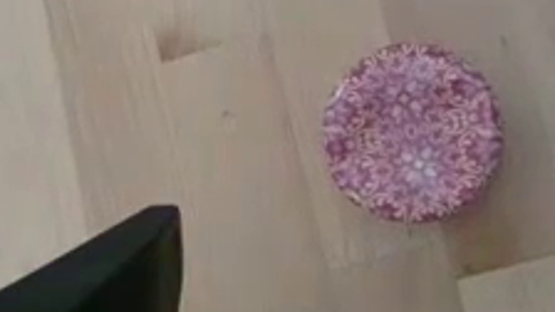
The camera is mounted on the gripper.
Would the round patterned holder near (415, 142) have to shift to the right or to the left to be centred horizontally in the shot?
Answer: Left.
If the fingers spread to 100 mm, is the round patterned holder near (415, 142) too wide for them?
Answer: No.
